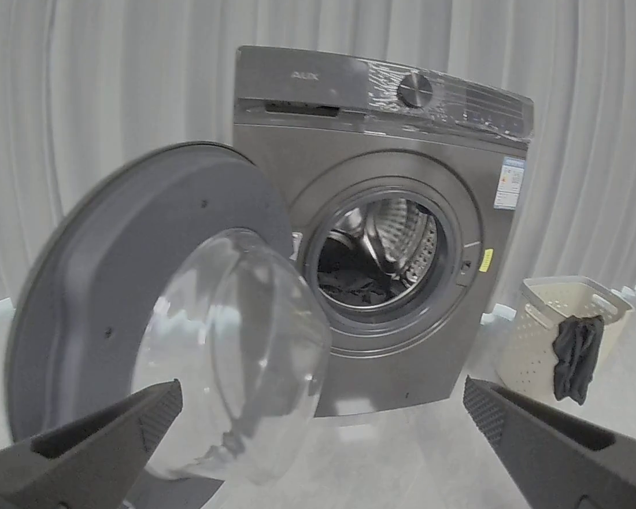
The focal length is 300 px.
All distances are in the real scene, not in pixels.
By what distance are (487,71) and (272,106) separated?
0.876 m

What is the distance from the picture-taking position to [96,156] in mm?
750

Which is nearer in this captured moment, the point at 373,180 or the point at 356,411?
the point at 373,180

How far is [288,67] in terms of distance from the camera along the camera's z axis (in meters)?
0.414

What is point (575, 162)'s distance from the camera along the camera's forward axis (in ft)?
3.319

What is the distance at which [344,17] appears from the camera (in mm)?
752

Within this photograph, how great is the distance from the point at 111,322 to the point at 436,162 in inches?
21.38

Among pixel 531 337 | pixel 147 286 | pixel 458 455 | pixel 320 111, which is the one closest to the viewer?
pixel 147 286

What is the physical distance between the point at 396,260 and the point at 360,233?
0.536ft

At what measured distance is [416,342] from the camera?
695 millimetres

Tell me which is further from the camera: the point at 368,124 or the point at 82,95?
the point at 82,95

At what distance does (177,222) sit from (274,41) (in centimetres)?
80.2

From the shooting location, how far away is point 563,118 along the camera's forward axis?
36.67 inches

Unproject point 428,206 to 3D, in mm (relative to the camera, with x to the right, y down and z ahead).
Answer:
(213, -91, 557)

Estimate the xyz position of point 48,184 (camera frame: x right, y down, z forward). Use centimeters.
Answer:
(-85.9, -21.0, 74.0)

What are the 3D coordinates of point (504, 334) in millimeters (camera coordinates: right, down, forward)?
(798, 354, 1155)

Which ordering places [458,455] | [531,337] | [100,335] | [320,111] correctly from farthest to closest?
[531,337] → [458,455] → [320,111] → [100,335]

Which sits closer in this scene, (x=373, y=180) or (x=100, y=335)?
(x=100, y=335)

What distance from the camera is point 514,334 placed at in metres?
0.852

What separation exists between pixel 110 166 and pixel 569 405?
5.453ft

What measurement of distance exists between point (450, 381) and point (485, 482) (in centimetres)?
28.9

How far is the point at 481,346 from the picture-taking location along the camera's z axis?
3.598 feet

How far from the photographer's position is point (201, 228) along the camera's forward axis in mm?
244
